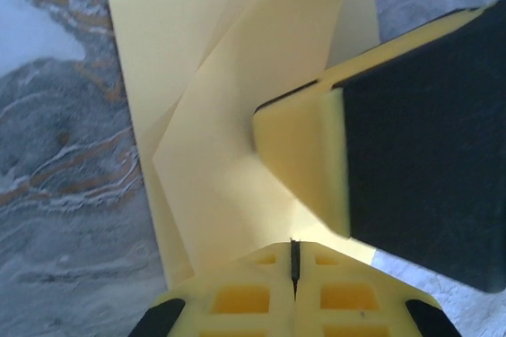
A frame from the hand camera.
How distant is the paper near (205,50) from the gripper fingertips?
6.4 cm.

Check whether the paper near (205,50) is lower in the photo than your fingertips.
No.

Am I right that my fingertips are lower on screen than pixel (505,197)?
Yes.

